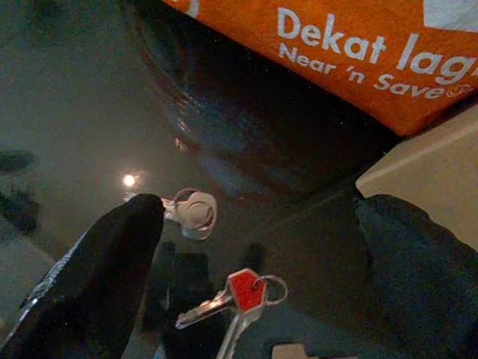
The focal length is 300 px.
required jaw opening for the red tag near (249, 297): 1.8 centimeters
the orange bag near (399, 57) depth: 14.0 centimeters
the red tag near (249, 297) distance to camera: 15.7 centimeters
